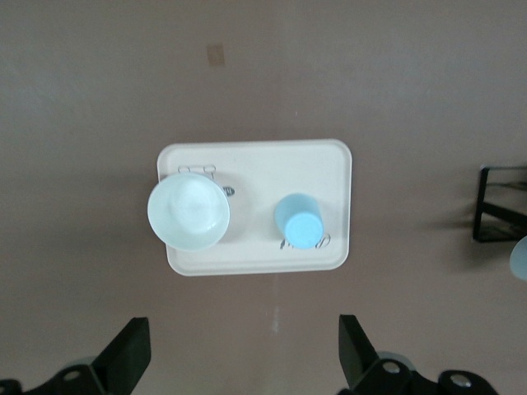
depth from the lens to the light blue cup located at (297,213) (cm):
44.7
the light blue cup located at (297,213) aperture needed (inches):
2.6
